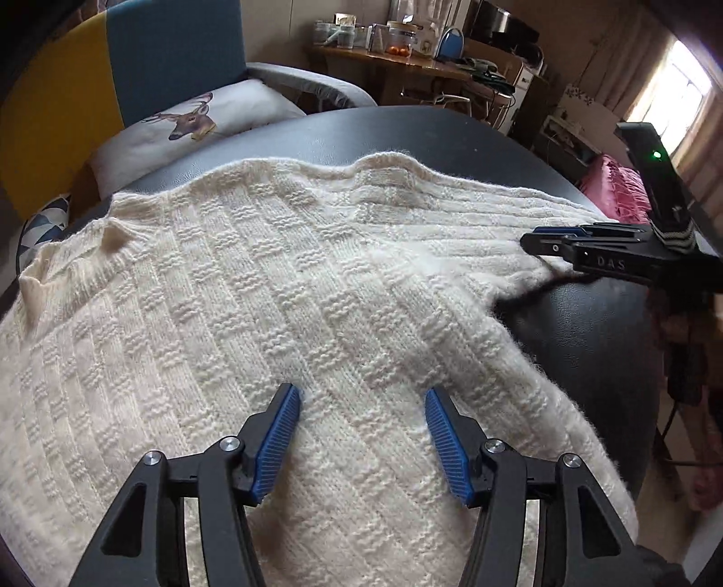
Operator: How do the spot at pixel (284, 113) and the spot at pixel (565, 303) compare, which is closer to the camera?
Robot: The spot at pixel (565, 303).
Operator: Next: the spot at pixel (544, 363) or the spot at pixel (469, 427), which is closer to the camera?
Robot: The spot at pixel (469, 427).
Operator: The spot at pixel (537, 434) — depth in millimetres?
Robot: 120 mm.
